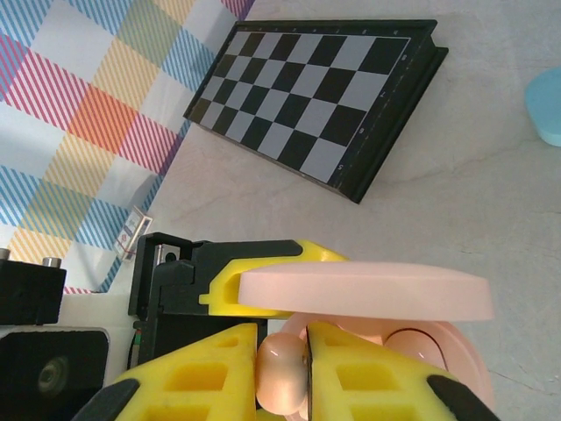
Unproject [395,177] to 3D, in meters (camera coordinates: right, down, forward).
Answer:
(0.116, -0.033, 0.334)

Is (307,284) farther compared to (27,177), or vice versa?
(27,177)

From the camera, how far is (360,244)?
0.34 metres

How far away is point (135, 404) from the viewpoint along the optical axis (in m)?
0.06

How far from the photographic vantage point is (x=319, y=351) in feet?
0.24

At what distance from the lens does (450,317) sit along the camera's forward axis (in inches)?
2.54

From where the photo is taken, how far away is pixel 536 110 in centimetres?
25.2

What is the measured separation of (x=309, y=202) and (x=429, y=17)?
23.9 cm

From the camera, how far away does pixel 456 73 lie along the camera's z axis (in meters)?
0.33

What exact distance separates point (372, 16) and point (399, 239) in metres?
0.29

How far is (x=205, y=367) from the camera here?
0.07 metres

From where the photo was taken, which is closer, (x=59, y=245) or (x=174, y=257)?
(x=174, y=257)

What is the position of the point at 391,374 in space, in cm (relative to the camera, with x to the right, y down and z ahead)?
(2.2, 3.2, 6.7)

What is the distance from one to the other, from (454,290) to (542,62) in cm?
31.8

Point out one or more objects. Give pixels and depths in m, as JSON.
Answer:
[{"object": "pink earbud", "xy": [279, 373], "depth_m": 0.083}]

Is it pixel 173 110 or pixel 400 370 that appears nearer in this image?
pixel 400 370

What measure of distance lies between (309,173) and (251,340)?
285 millimetres

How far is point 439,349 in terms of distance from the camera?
85 mm
